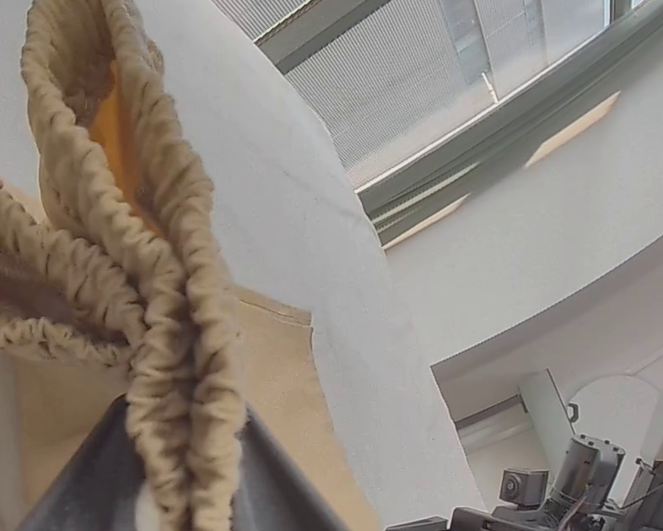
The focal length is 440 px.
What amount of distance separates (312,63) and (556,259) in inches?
54.71

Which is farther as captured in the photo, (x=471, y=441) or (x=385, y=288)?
(x=471, y=441)

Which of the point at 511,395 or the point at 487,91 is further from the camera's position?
the point at 511,395

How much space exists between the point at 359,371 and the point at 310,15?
1.222m

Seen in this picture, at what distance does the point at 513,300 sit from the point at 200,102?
1.865m

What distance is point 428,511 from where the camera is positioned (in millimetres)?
643

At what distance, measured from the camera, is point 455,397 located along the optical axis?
2467 millimetres

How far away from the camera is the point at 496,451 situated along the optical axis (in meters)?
2.390

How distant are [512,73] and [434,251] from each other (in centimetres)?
90.9

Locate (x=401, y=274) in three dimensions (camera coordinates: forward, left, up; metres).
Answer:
(2.291, -0.351, -0.049)

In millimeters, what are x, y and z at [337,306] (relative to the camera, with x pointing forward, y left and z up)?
(658, -10, -59)

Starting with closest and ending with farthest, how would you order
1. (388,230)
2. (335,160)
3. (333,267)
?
(333,267) → (335,160) → (388,230)

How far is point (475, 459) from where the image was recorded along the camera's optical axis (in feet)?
7.978

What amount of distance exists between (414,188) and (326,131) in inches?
25.57

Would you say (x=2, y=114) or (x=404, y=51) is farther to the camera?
(x=404, y=51)

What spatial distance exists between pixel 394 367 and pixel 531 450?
197.7 centimetres

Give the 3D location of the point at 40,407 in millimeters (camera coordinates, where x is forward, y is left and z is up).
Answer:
(162, 120, -69)

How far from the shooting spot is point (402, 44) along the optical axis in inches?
61.22

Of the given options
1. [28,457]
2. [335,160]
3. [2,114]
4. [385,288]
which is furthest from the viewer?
[335,160]

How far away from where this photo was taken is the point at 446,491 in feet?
2.584

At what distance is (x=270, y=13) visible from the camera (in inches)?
51.45

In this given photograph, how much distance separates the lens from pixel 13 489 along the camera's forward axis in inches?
5.59

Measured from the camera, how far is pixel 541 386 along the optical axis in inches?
89.17
